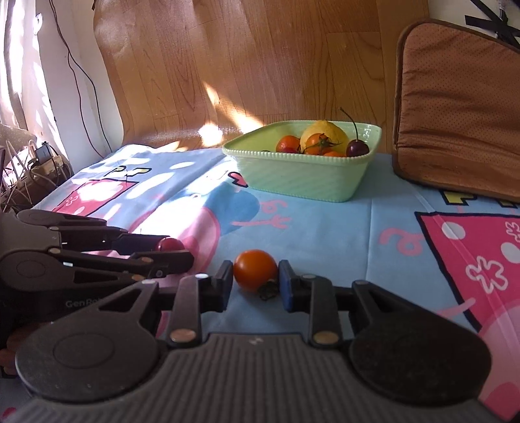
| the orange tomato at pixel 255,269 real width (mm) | 25 |
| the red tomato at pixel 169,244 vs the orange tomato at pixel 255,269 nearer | orange tomato |
